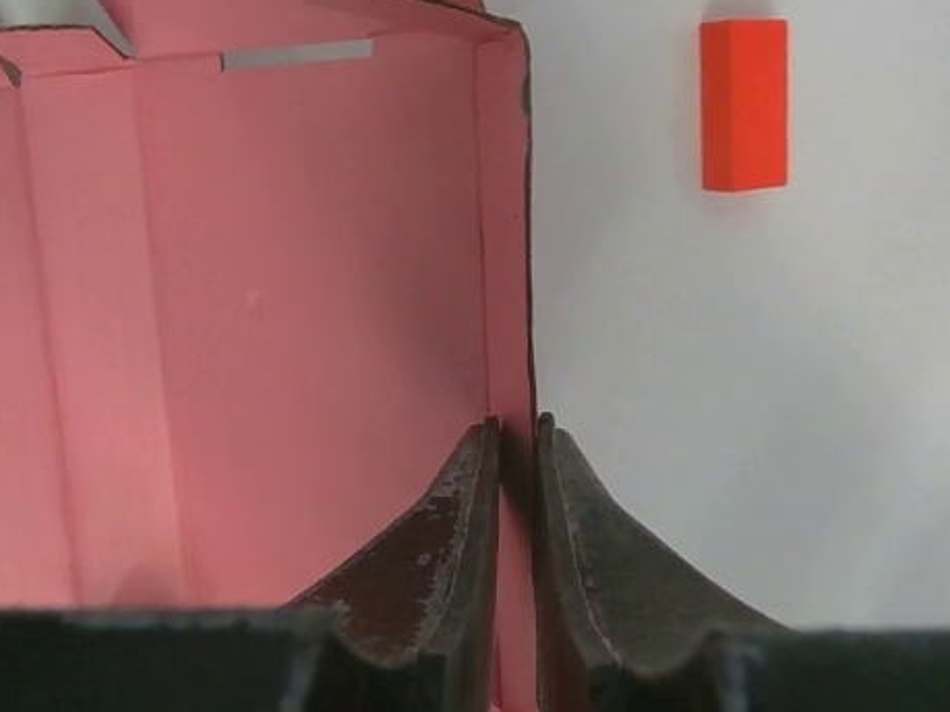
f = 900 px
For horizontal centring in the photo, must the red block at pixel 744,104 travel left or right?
left
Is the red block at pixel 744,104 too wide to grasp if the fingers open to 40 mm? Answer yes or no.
no
